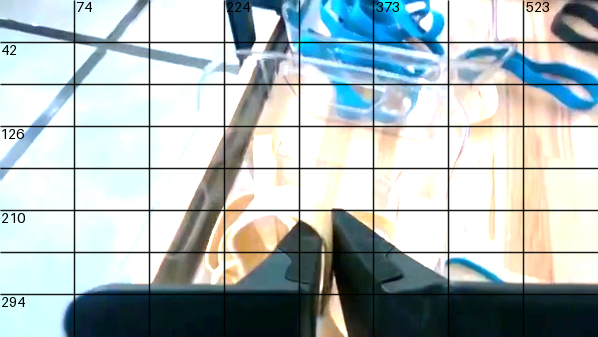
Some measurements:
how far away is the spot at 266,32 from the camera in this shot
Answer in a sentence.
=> The picture puts the spot at 266,32 at a depth of 0.35 m.
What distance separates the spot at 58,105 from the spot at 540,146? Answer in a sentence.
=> Measured in 3D, the distance from the spot at 58,105 to the spot at 540,146 is 1.86 m.
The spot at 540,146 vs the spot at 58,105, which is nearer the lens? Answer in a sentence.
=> Depth-wise, of the spot at 540,146 and the spot at 58,105, the nearer is the spot at 540,146.
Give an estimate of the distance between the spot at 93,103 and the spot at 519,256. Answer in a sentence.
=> Going straight from the spot at 93,103 to the spot at 519,256 covers 1.74 m.
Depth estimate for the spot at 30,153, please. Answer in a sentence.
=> Measured from the camera, the spot at 30,153 is 1.33 m away.
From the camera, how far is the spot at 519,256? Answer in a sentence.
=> Relative to the camera, the spot at 519,256 sits at a depth of 0.24 m.
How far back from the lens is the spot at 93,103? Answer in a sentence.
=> The camera depth at the spot at 93,103 is 1.45 m.
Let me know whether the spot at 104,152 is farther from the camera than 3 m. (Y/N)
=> N
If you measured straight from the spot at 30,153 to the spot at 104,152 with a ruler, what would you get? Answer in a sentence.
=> Going straight from the spot at 30,153 to the spot at 104,152 covers 0.34 m.
